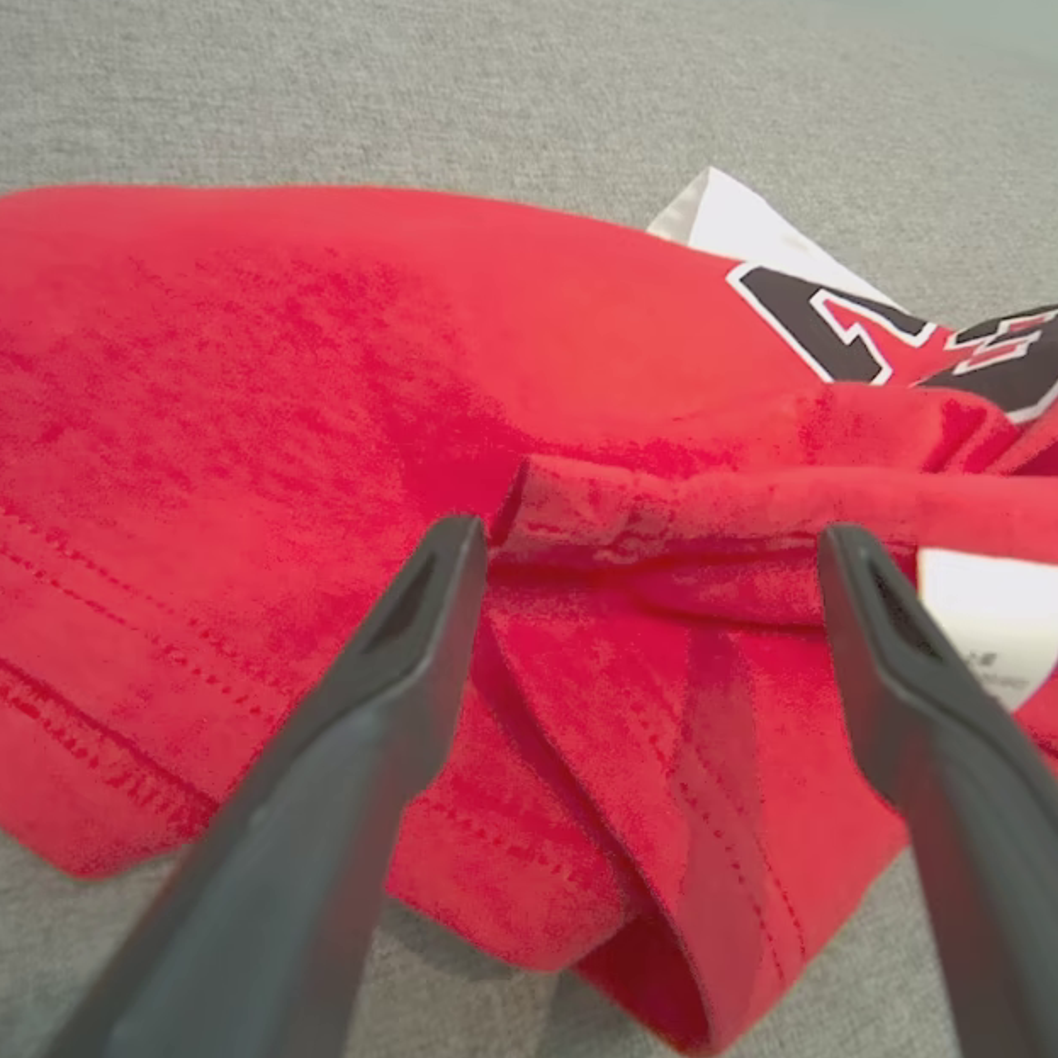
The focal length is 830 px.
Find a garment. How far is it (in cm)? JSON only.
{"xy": [211, 430], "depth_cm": 12.3}
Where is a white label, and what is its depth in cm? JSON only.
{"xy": [997, 625], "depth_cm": 12.0}
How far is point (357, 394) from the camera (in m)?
0.129
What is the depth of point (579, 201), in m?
0.204
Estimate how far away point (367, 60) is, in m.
0.201
